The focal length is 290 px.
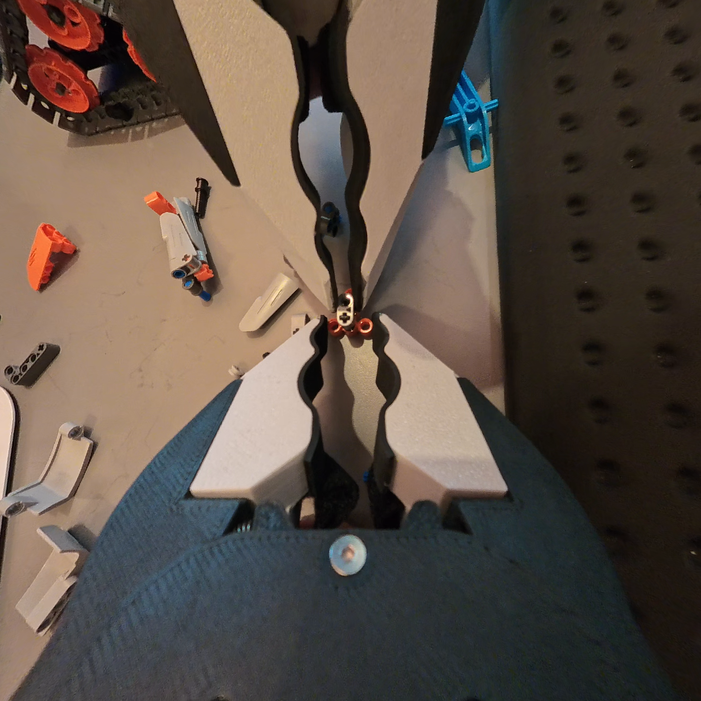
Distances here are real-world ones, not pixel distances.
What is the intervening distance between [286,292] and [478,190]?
11.8cm

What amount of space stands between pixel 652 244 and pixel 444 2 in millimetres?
116

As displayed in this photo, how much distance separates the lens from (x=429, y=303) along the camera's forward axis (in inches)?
5.94

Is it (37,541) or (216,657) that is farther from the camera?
(37,541)

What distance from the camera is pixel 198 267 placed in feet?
0.522

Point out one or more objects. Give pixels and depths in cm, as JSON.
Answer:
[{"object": "dark dimpled mat", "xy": [606, 303], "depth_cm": 11.7}, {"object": "grey tabletop", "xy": [114, 341], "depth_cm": 18.2}]

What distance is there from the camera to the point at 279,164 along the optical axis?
0.091m

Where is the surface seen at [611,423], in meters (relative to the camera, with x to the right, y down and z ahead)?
(0.095, 0.027, 0.108)

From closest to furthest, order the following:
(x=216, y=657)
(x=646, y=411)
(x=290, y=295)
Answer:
(x=216, y=657) → (x=646, y=411) → (x=290, y=295)

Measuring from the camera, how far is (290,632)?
0.041 metres

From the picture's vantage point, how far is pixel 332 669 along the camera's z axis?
0.125ft

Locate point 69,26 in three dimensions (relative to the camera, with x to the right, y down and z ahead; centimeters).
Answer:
(-16.8, -19.3, 17.5)

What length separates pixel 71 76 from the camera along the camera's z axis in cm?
19.8

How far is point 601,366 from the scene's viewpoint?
112 millimetres

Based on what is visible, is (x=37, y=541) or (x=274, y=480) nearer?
(x=274, y=480)

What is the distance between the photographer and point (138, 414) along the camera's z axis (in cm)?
16.8

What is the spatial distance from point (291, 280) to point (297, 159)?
74 millimetres

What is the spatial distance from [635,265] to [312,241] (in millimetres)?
128
